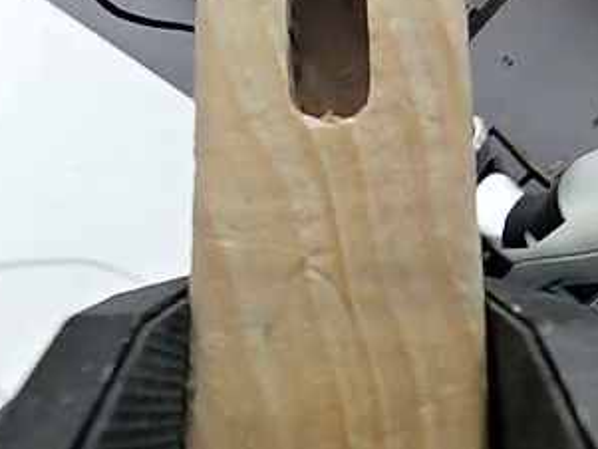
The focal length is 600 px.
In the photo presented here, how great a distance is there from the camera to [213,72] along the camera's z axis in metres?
0.086

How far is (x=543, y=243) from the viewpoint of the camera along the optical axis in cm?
33.8

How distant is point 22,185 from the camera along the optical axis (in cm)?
36.1

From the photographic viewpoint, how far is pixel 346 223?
0.266 ft

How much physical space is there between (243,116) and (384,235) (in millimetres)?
26

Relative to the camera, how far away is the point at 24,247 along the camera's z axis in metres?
0.325

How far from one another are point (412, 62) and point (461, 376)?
1.73 inches

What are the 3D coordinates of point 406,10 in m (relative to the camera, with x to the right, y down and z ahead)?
(0.015, -0.031, 0.087)

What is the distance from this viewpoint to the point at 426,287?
0.258 feet

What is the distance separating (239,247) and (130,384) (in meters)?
0.024

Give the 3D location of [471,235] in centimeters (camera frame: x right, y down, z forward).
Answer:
(2.3, 0.2, 8.0)

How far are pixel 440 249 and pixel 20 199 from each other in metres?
0.323

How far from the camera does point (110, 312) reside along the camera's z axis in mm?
76

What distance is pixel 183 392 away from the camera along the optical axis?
0.079 meters

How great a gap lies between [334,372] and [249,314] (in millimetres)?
14

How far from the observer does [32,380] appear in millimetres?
65

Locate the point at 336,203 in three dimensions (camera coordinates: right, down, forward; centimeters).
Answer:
(0.5, -0.3, 8.2)
